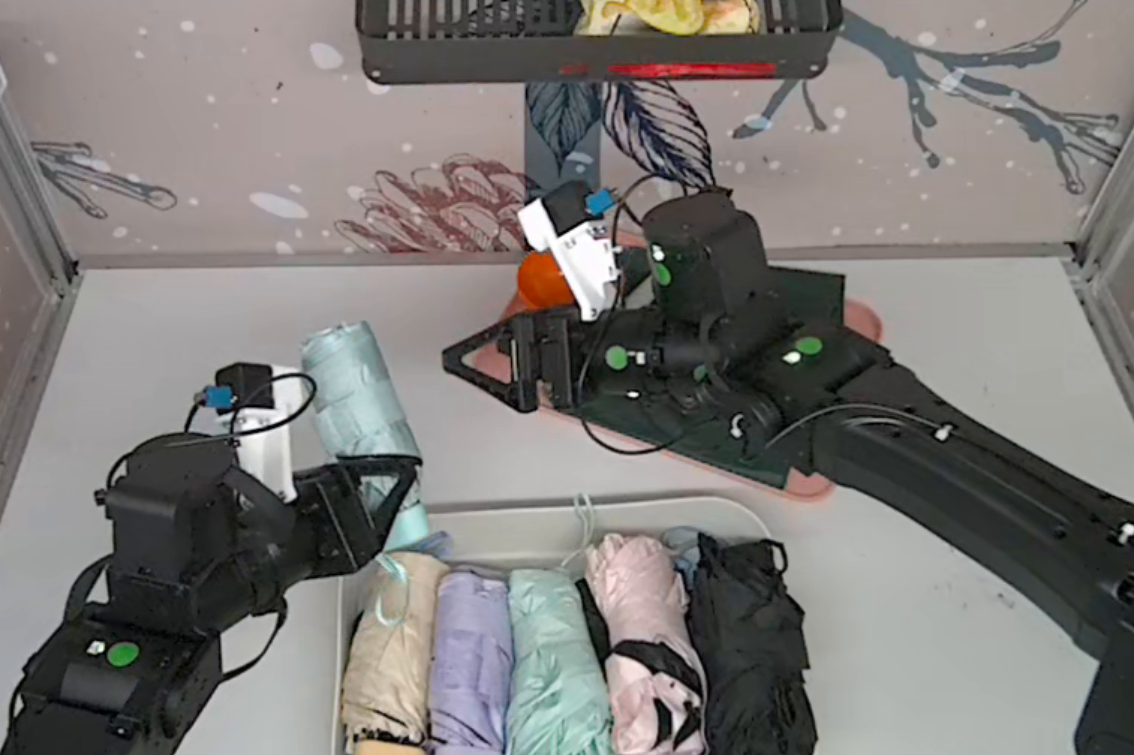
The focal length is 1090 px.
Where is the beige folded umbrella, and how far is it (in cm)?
(396, 629), 83.9 cm
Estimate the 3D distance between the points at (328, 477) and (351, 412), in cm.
7.7
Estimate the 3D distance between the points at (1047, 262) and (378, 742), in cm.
90.9
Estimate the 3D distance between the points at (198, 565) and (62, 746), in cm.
11.5
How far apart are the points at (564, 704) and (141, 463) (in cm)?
36.3
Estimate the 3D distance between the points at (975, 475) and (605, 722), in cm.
35.9
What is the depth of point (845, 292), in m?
1.175
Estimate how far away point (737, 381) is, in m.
0.630
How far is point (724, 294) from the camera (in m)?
0.630
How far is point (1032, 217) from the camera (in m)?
1.245
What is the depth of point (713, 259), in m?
0.621
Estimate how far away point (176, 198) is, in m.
1.228
